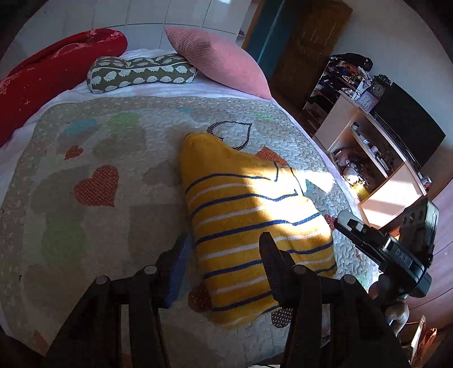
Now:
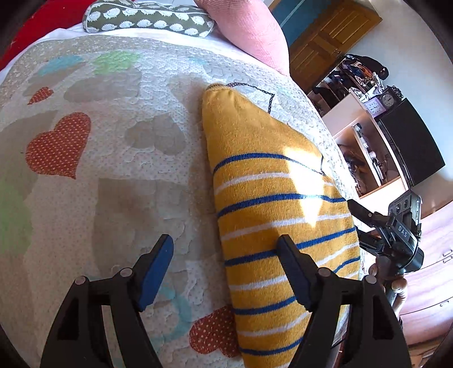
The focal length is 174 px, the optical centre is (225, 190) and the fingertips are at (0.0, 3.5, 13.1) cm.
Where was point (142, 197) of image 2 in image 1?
[159, 215]
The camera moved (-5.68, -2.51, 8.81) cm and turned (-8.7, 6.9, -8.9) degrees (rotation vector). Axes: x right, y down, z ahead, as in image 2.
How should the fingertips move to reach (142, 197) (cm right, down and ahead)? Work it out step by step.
Same point in image 1: (159, 215)
Lens distortion: small
Corrected for the turn = (159, 215) rotated by (8.7, -6.9, 8.9) degrees = (133, 176)
Disparity in y = 176 − 197 = -21 px
Pixels from centre = 176 − 190 = -14 px
Depth = (focal length × move down − pixels from centre × move ahead) ÷ disparity = (174 × (-2.51) − (-14) × 8.81) ÷ (-21) = (-436.74 − (-123.34)) ÷ (-21) = -313.4 ÷ (-21) = 14.9 cm
Right of the camera ≈ -7.6 cm
Down from the camera ≈ 0.6 cm
From the fingertips = (right, down, depth) − fingertips = (-7.6, 0.6, 14.9) − (0.0, 3.5, 13.1) = (-7.6, -2.9, 1.8) cm
Between the fingers? no
